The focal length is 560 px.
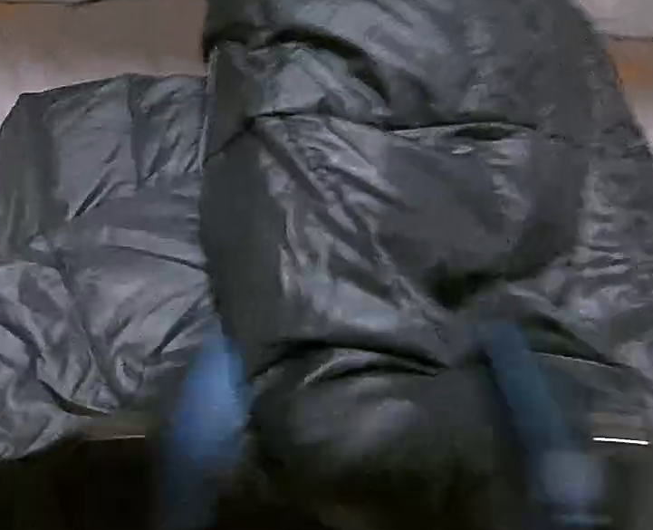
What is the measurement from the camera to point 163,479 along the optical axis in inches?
3.18

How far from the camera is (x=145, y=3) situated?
402 millimetres

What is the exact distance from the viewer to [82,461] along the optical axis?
3.09 inches

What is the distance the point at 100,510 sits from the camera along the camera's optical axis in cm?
7.6

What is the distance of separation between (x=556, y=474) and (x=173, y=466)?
0.059 m

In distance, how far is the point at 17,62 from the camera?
32.1 cm

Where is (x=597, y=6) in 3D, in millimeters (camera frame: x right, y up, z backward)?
(309, 285, -529)

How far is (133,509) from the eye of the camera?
0.254 feet

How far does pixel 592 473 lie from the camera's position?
2.84 inches

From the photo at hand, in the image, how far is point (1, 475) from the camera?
0.071 metres

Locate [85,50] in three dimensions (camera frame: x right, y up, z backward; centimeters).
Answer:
(-17.4, 14.5, -34.7)

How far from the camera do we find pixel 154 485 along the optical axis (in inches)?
3.15

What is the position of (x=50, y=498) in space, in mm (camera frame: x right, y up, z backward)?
(-40, -36, -70)
